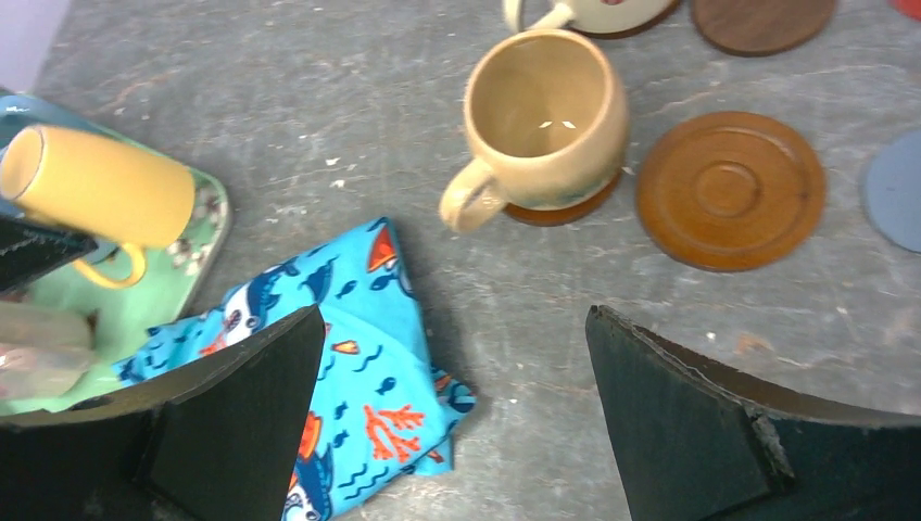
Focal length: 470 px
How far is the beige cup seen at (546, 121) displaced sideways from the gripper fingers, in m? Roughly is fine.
Taken left-right from the claw, the beige cup seen at (546, 121) is located 0.06 m to the right.
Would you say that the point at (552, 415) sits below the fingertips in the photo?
Yes.
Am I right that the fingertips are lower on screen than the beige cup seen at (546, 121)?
Yes.
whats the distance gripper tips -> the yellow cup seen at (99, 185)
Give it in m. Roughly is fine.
The distance from the fingertips to the yellow cup seen at (99, 185) is 0.32 m.
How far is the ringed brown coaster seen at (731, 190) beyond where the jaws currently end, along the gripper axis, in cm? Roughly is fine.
Depth-wise, along the approach, the ringed brown coaster seen at (731, 190) lies in front of the fingers by 15 cm.
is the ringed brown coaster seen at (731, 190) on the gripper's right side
yes
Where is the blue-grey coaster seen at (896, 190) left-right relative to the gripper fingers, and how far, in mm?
The lateral offset of the blue-grey coaster seen at (896, 190) from the gripper fingertips is 264 mm to the right.
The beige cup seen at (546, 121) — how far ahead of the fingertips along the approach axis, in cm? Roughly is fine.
The along-axis distance from the fingertips to the beige cup seen at (546, 121) works out to 20 cm.
